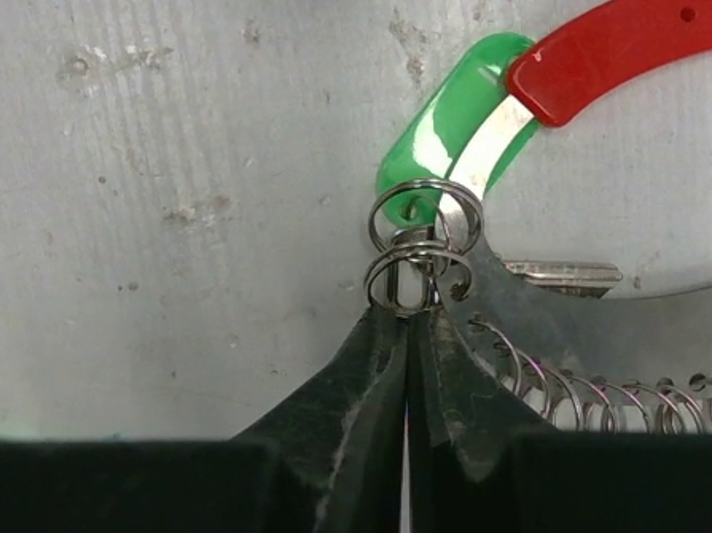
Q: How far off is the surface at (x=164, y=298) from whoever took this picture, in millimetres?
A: 154
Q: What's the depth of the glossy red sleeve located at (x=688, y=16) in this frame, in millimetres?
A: 139
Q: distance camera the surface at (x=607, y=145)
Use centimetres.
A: 14.9
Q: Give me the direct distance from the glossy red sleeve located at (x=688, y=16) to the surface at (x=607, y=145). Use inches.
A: 1.3
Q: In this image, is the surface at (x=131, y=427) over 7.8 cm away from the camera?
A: Yes.
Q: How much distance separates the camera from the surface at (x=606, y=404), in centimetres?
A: 15.7
